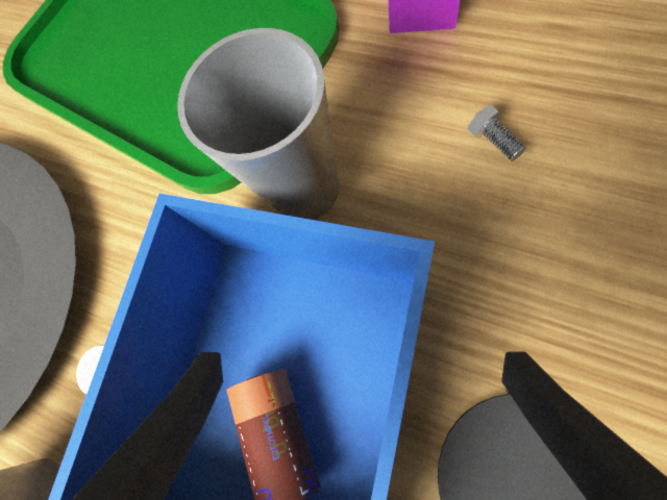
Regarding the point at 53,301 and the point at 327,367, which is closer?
the point at 327,367

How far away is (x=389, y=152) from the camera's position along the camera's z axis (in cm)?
26.7

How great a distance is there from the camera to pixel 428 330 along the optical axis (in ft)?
0.762

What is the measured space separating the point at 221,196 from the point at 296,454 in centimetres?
17.1

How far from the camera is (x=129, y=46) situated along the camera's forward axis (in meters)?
0.329

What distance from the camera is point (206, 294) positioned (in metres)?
0.253

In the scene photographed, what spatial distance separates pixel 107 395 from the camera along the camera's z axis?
184 mm

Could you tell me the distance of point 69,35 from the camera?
0.344m

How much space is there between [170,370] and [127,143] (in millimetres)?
168

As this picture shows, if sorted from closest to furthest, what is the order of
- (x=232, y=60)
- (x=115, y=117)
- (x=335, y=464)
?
(x=232, y=60)
(x=335, y=464)
(x=115, y=117)

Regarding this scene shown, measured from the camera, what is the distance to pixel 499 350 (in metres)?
0.223

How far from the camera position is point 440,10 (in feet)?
0.886

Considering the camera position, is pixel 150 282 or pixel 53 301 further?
pixel 53 301

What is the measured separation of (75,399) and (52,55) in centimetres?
28.3

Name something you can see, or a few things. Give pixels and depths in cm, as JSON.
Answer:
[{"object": "cup", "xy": [258, 113], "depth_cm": 22.4}, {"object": "bolt", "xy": [495, 132], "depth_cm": 24.3}, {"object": "coaster", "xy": [499, 458], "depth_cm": 20.6}, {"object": "bin", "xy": [260, 324], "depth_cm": 24.7}, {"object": "battery", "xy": [273, 438], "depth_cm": 19.7}, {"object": "tray", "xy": [144, 68], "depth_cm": 32.0}]

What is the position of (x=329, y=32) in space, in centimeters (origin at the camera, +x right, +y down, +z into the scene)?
(-0.3, -15.5, 28.7)

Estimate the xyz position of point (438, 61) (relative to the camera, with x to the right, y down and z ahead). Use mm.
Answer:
(73, -130, 279)

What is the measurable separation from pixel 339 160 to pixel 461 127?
8.2cm
